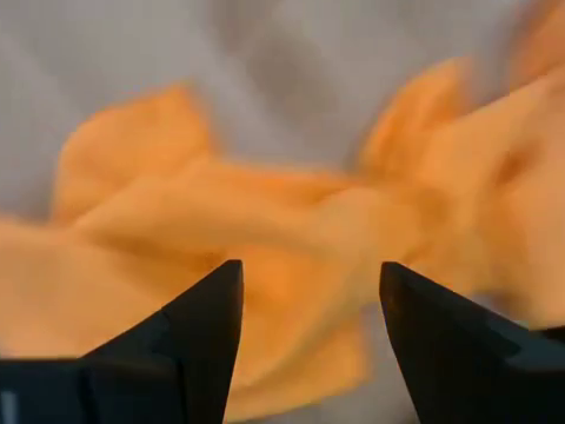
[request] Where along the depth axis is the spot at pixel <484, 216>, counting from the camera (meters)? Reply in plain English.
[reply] Looking through the camera, the spot at pixel <484, 216> is about 0.241 m away.
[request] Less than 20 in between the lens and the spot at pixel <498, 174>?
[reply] yes
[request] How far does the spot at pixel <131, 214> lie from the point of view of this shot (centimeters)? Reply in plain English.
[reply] In this image, the depth of the spot at pixel <131, 214> is roughly 21.7 cm.
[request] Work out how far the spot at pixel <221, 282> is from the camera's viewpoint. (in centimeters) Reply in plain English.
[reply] In this image, the depth of the spot at pixel <221, 282> is roughly 8.7 cm.
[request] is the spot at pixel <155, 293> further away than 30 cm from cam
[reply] no
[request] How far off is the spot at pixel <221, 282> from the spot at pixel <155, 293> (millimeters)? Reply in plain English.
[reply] The direct distance between the spot at pixel <155, 293> and the spot at pixel <221, 282> works out to 152 mm.
